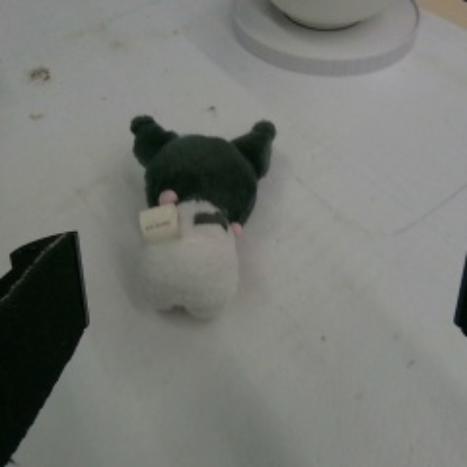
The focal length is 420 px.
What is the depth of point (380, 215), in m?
0.264
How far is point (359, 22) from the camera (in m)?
0.361
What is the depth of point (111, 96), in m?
0.337
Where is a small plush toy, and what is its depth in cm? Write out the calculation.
Pixel: (203, 170)
Opposite edges: (197, 316), (203, 137)
Apparent size = √((203 − 197)² + (316 − 137)²) = 179 px
Physical size ≈ 9.6 cm
Distance = focal length × physical size ÷ apparent size = 420 × 9.6 ÷ 179 = 22.5 cm
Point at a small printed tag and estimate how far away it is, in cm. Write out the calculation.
Pixel: (158, 218)
Opposite edges: (140, 227), (177, 220)
Apparent size = √((177 − 140)² + (227 − 220)²) = 38 px
Physical size ≈ 1.7 cm
Distance = focal length × physical size ÷ apparent size = 420 × 1.7 ÷ 38 = 18.8 cm
